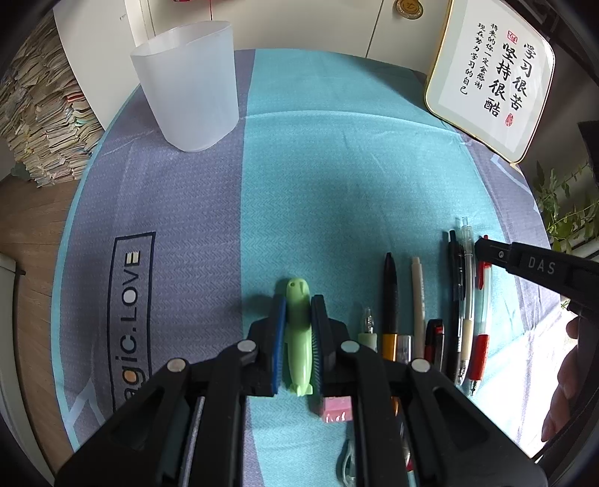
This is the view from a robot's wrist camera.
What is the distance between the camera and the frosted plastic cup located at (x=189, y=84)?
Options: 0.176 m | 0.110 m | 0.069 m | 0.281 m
0.110 m
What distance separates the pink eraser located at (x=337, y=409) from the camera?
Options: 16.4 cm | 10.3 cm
10.3 cm
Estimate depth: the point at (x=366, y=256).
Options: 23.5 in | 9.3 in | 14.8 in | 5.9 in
5.9 in
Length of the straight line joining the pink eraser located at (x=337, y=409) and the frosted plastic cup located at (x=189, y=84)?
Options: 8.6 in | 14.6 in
8.6 in
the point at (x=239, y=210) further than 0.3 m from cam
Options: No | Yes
No
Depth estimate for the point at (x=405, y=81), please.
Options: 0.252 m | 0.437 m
0.252 m
